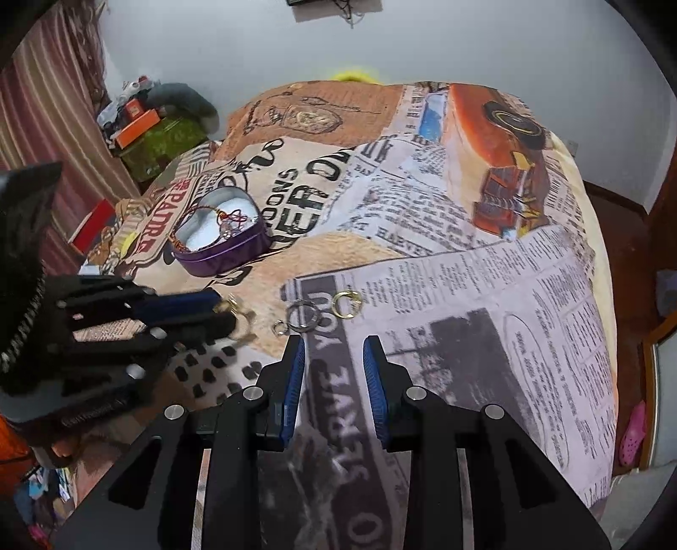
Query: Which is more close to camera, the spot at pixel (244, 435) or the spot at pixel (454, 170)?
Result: The spot at pixel (244, 435).
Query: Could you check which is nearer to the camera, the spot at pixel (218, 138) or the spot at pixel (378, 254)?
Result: The spot at pixel (378, 254).
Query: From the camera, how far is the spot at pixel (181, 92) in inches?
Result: ~41.3 inches.
